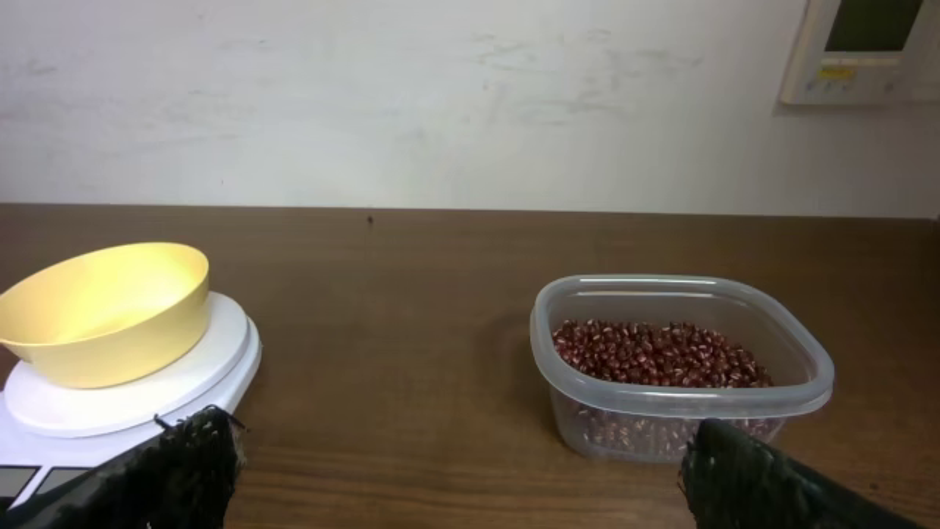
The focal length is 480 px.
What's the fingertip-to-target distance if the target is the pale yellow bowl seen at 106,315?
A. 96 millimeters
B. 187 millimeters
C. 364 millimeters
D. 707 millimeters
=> C. 364 millimeters
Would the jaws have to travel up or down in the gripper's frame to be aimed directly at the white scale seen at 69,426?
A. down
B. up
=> A. down
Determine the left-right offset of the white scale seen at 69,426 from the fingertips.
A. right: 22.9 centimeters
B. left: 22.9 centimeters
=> B. left: 22.9 centimeters
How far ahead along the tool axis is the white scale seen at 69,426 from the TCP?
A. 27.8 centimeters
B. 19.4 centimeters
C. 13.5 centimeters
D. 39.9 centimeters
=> C. 13.5 centimeters
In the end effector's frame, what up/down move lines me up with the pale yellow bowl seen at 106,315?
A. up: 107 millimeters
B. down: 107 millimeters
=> B. down: 107 millimeters
